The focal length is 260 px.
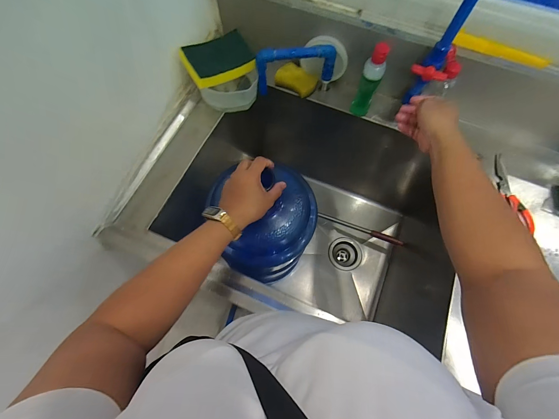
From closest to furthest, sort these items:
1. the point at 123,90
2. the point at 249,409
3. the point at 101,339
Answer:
the point at 249,409
the point at 101,339
the point at 123,90

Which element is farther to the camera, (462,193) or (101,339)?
(462,193)

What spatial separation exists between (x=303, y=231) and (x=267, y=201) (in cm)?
15.9

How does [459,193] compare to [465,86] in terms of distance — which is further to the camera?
[465,86]

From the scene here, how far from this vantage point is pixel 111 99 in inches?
18.88

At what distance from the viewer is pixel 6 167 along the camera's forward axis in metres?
0.31

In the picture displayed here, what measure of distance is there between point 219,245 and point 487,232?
345mm

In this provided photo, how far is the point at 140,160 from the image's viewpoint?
0.57 meters

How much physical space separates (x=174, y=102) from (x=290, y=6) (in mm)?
338

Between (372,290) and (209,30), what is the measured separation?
2.992ft

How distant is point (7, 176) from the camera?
31.5 centimetres

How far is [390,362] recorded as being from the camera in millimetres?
191

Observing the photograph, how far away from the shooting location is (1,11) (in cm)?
29.1

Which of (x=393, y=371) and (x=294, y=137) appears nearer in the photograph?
(x=393, y=371)

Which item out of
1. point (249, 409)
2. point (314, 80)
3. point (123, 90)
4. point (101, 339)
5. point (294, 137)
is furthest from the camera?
point (294, 137)

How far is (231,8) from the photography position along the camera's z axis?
619mm

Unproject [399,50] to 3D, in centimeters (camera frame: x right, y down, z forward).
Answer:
(26.5, -35.0, 57.1)

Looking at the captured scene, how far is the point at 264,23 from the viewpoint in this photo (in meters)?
0.62

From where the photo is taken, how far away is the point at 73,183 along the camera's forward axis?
0.43 metres

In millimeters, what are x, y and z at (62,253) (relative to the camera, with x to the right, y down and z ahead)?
(-375, 75, 447)

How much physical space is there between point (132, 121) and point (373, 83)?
0.51 meters

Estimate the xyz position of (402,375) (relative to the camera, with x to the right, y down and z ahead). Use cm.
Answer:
(8.6, 11.6, 18.1)

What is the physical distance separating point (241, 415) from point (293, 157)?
94.7cm
